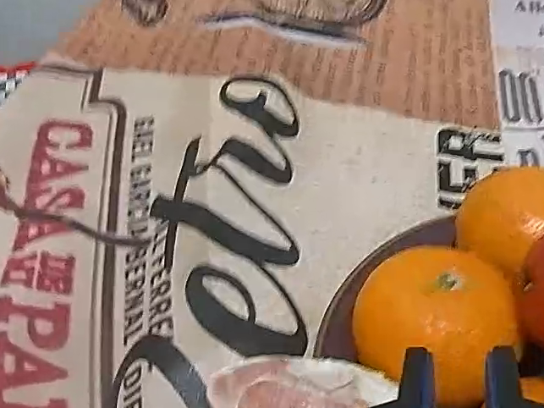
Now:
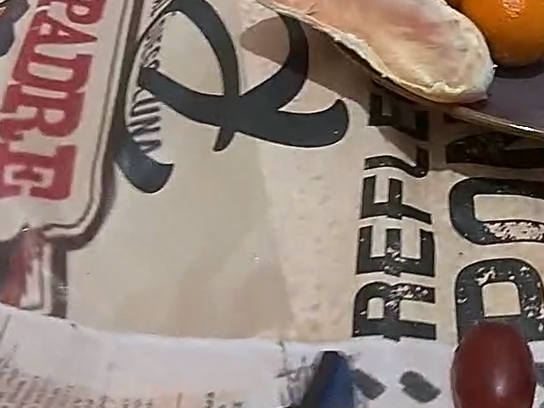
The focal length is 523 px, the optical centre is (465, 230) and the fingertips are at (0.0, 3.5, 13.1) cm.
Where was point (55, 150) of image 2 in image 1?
out of view
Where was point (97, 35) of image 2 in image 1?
[67, 368]
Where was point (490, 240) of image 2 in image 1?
out of view
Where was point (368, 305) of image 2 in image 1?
out of view
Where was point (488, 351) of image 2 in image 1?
out of view
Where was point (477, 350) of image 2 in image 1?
out of view
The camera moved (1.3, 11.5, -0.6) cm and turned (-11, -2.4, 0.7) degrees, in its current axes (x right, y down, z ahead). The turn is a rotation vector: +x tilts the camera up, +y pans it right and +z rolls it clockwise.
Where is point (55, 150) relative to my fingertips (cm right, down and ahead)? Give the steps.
Match in image 1: out of view, so can't triangulate
Depth by eye ≈ 15.0 cm
Right of the camera ≈ -15.5 cm
Down from the camera ≈ -3.0 cm
Offset = (right, down, depth) - fingertips = (-15.5, -3.0, 15.0) - (0.0, 3.5, 13.1) = (-15.5, -6.5, 1.9) cm
Between the fingers? no
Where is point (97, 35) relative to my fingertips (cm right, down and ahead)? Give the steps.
Match in image 1: (67, 368)
Lens distortion: too large to triangulate
Depth by eye ≈ 18.2 cm
Right of the camera ≈ -16.8 cm
Down from the camera ≈ -8.9 cm
Offset = (right, down, depth) - fingertips = (-16.8, -8.9, 18.2) - (0.0, 3.5, 13.1) = (-16.8, -12.4, 5.1) cm
Between the fingers? no
